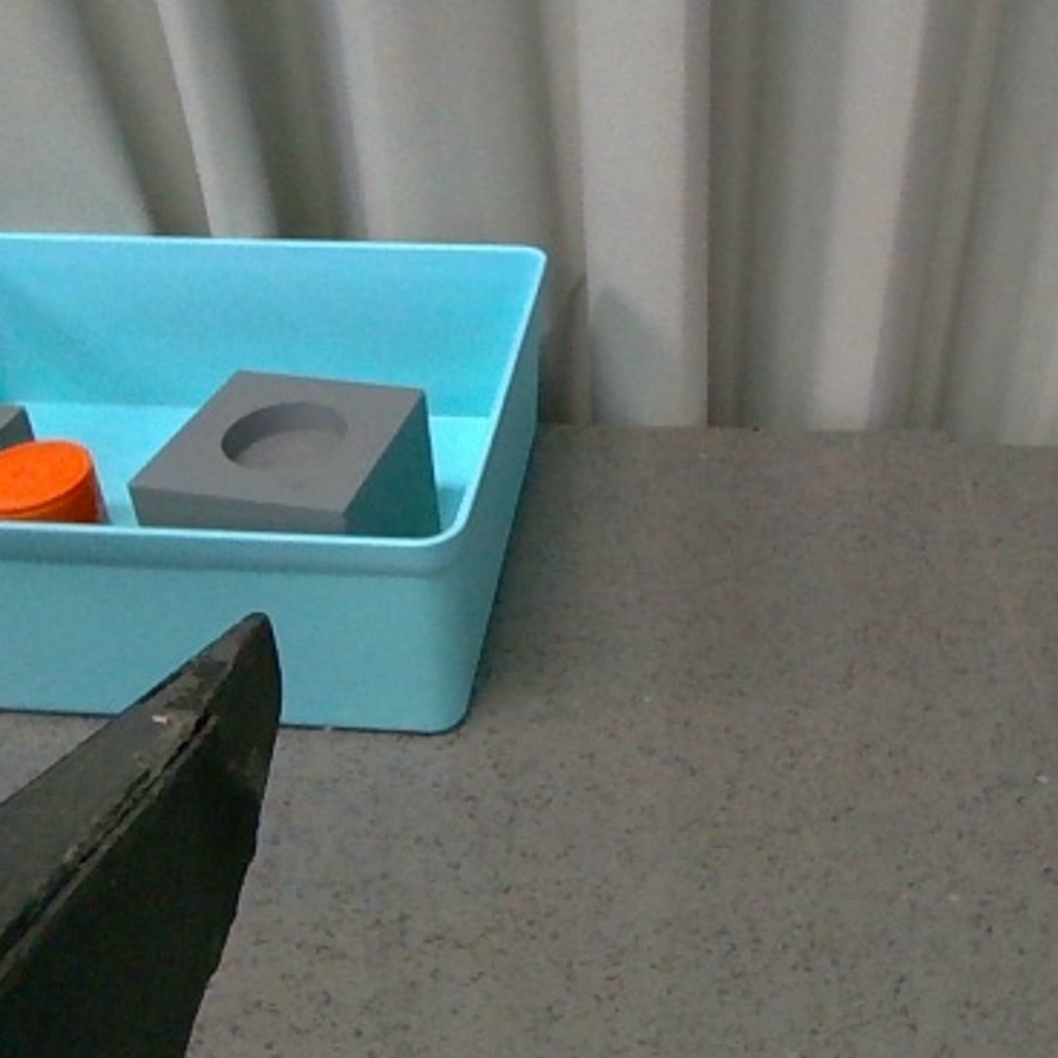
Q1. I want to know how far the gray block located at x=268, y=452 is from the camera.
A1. 0.479 metres

